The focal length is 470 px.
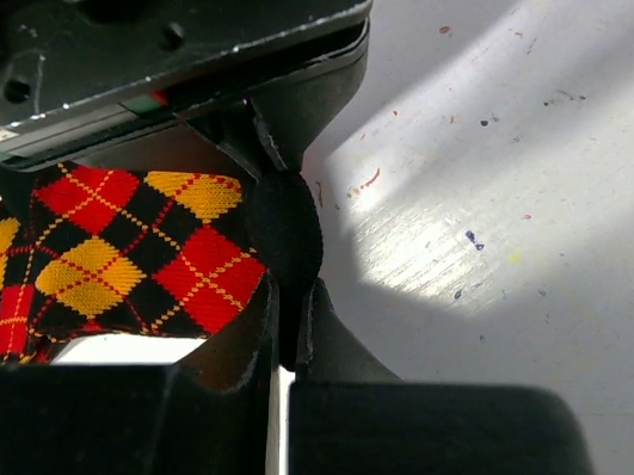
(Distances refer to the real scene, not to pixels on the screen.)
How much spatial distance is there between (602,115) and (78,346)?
225 mm

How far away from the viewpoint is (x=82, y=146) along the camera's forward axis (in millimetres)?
73

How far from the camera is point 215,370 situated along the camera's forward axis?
0.245 ft

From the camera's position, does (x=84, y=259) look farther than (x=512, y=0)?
Yes

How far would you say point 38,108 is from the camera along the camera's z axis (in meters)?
0.058

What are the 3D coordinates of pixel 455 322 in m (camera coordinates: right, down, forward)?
(0.040, 0.025, 0.135)

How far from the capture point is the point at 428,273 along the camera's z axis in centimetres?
13.9

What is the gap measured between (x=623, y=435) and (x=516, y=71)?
0.322 feet

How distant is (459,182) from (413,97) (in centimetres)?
3.0

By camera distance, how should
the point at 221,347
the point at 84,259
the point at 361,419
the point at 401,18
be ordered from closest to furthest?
the point at 361,419, the point at 221,347, the point at 401,18, the point at 84,259

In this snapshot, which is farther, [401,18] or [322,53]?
[401,18]

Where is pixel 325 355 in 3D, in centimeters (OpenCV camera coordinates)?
(0.2, 2.1, 8.5)

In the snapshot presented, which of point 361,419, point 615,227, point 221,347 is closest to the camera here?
point 361,419

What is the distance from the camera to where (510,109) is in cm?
12.9

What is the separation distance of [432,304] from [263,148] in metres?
0.068

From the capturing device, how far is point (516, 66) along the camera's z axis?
12.9 centimetres

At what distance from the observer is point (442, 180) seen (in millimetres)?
138

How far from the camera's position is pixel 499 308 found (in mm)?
129

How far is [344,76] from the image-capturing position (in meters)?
0.077

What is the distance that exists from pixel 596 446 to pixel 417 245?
6.9cm

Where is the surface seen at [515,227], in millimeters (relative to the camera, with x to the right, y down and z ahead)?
(54, -3, 128)

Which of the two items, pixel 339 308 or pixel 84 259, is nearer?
pixel 339 308
